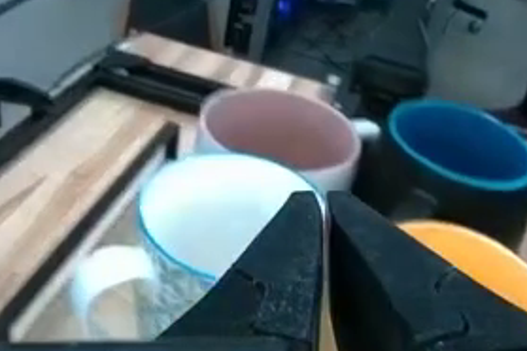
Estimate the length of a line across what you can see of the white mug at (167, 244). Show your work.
Real span ≈ 11.0 cm
Opposite edges: (81, 327), (259, 158)
Span in pixels = √((259 - 81)² + (327 - 158)²) = 245 px
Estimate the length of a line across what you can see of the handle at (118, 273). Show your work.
Real span ≈ 3.6 cm
Opposite edges: (75, 315), (142, 251)
Span in pixels = √((142 - 75)² + (315 - 251)²) = 93 px
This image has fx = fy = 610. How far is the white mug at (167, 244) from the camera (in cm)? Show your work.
Distance = focal length × real span / span in pixels = 610 × 11.0 / 245 = 27.4 cm
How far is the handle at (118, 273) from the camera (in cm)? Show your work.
Distance = focal length × real span / span in pixels = 610 × 3.6 / 93 = 23.6 cm
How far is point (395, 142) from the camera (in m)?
0.35
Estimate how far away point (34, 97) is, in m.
0.76
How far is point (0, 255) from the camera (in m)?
0.58
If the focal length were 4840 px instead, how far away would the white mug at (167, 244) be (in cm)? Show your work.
Distance = focal length × real span / span in pixels = 4840 × 11.0 / 245 = 217.3 cm
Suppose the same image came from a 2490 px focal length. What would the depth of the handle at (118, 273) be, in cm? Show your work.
Distance = focal length × real span / span in pixels = 2490 × 3.6 / 93 = 96.4 cm
